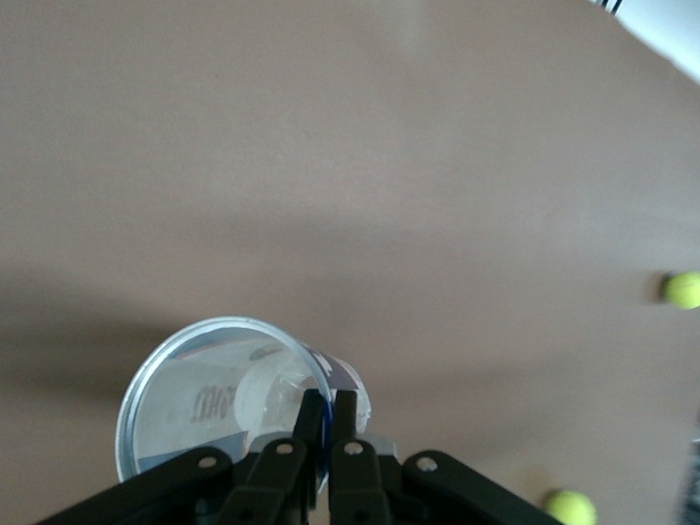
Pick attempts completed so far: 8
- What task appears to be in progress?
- Gripping a clear cylindrical container
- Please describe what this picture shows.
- A black gripper is at the rim of a clear cylindrical container above a plain brownish surface, with two yellow-green balls visible toward the right.
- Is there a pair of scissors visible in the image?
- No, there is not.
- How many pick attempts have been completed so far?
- A total of 8 pick attempts have been completed so far.
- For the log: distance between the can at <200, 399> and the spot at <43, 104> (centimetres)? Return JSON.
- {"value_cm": 24.3}
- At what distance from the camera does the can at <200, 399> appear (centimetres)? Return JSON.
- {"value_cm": 17.8}
